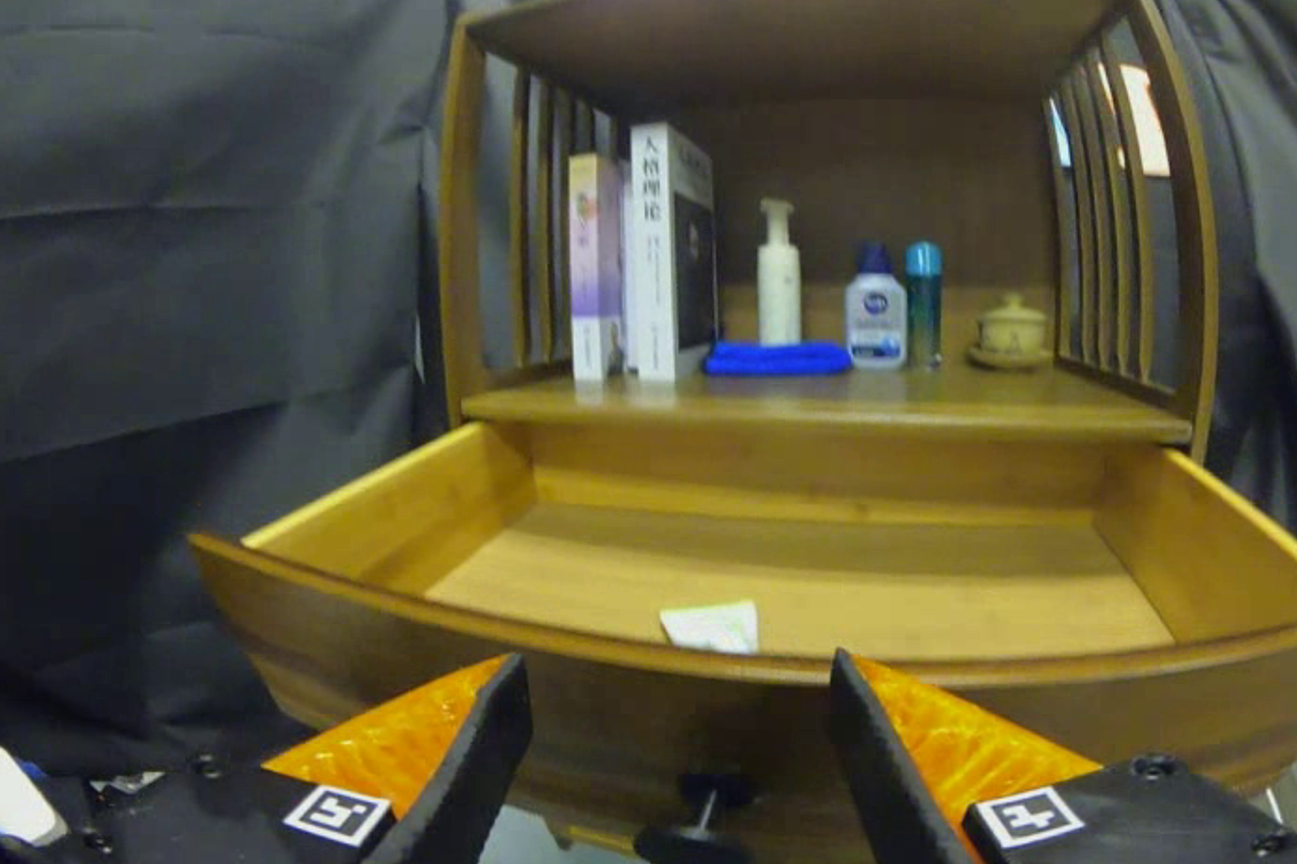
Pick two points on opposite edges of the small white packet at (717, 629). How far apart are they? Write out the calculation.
Actual span ≈ 5.0 cm
Edges: (666, 632), (758, 627)
Span in pixels = sqrt((758 - 666)^2 + (632 - 627)^2) = 92 px
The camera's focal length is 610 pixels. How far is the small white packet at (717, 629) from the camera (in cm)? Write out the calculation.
Distance from the camera = focal length * actual span / span in pixels = 610 * 5.0 / 92 = 33.2 cm
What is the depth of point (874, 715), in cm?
10.8
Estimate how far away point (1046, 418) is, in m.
0.344
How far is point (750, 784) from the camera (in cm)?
15.5
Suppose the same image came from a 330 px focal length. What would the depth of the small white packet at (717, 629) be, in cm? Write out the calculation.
Distance from the camera = focal length * actual span / span in pixels = 330 * 5.0 / 92 = 17.9 cm
